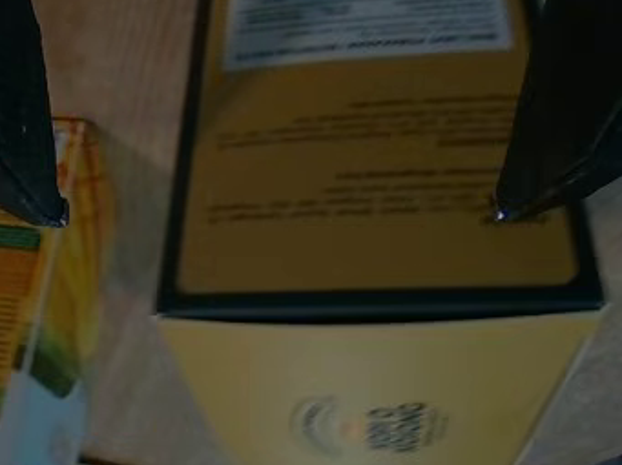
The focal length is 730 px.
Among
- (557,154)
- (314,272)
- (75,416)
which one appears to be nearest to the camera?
(557,154)

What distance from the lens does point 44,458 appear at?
21.7 cm

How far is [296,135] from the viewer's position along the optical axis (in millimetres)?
157

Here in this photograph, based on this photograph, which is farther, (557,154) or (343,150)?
(343,150)

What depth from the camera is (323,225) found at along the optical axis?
146mm

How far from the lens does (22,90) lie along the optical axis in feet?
0.304

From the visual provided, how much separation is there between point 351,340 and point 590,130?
0.065 metres

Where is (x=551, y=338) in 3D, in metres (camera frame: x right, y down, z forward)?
(0.045, 0.020, 0.143)

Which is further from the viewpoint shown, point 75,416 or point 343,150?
point 75,416

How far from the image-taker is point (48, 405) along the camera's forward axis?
223 millimetres

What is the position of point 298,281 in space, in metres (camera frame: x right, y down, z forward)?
(-0.003, 0.010, 0.140)

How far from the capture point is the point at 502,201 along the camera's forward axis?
0.471 ft

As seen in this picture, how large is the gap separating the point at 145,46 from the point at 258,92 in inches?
4.34

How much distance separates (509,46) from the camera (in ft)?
0.542

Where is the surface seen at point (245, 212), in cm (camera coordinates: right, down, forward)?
(-1.4, -0.4, 14.9)

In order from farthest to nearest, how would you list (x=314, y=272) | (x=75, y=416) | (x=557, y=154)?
(x=75, y=416)
(x=314, y=272)
(x=557, y=154)

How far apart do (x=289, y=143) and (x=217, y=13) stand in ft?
0.140

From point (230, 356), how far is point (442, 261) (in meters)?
0.047

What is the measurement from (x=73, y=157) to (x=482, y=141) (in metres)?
0.166

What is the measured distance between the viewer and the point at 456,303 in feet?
0.448

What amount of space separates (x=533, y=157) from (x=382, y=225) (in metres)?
0.041

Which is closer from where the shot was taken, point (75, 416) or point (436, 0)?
point (436, 0)

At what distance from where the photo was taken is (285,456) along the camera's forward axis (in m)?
0.203
